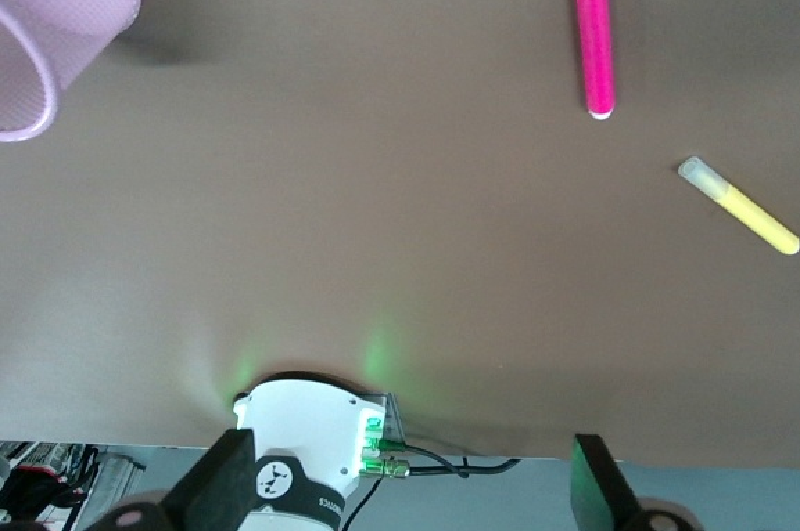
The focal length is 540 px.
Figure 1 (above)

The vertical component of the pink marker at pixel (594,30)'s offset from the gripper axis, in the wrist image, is 18 cm up.
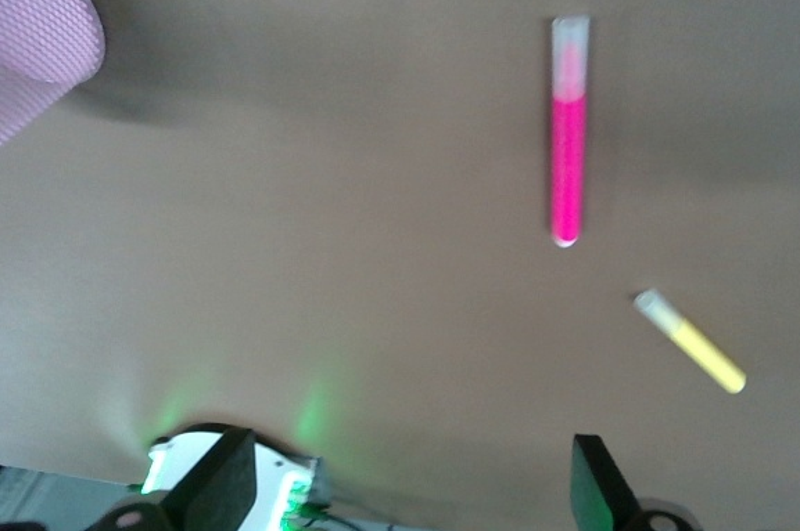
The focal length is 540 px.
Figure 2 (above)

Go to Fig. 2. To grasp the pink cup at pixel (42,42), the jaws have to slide left.
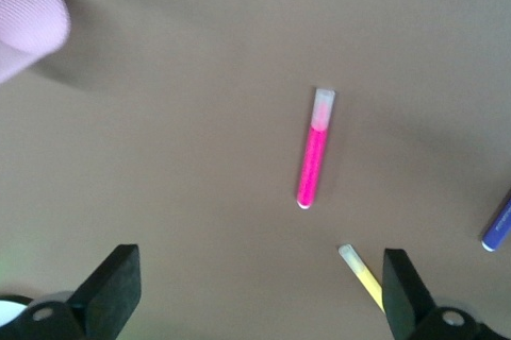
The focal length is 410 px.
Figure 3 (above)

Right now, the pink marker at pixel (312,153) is 22 cm from the gripper tips.
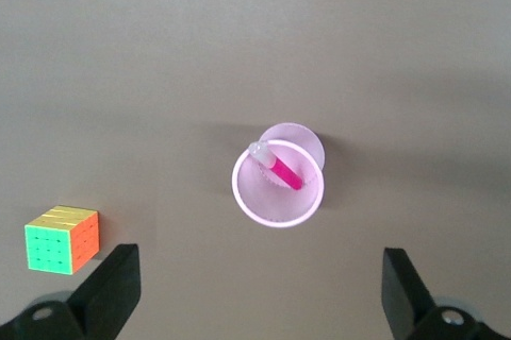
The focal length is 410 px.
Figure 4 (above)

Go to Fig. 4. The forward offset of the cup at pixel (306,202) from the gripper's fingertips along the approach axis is 27 cm.
